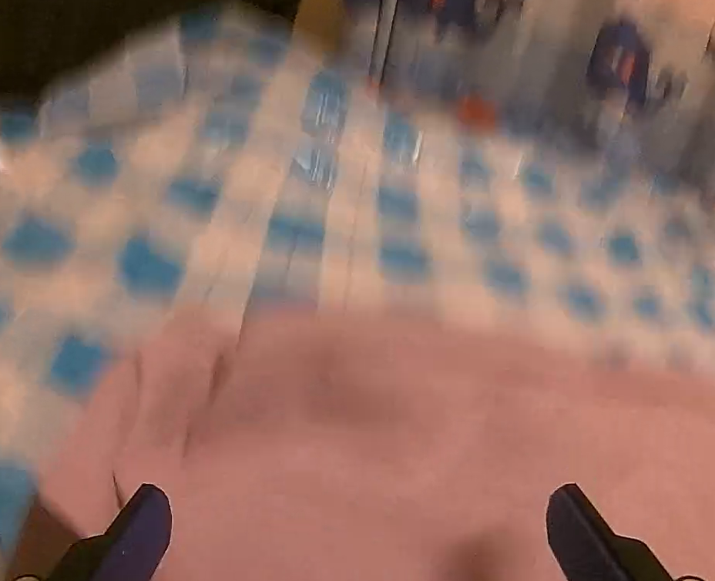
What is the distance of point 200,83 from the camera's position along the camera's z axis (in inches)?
20.60

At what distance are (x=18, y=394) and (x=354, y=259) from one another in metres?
0.298

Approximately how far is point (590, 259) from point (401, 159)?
0.886 feet

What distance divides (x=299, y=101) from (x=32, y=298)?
42.9cm

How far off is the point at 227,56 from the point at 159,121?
0.158 meters

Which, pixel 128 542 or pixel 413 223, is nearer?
pixel 128 542

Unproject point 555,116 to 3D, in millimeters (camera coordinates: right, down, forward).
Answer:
(416, -381, 904)

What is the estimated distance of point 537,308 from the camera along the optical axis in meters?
0.452

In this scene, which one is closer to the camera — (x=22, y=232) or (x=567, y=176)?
(x=22, y=232)

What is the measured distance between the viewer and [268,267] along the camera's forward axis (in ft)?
1.242

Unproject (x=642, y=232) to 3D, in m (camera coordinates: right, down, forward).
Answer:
(0.407, -0.096, 0.595)

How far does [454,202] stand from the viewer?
1.868 ft

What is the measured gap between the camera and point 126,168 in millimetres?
395

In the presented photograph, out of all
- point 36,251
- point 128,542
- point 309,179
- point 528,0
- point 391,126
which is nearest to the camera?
point 128,542

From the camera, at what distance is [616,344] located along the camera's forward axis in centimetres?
43.2

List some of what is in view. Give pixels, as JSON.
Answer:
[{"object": "folded pink garment", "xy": [437, 471]}]

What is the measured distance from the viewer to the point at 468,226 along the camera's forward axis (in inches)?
21.37

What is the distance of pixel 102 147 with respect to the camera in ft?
1.313
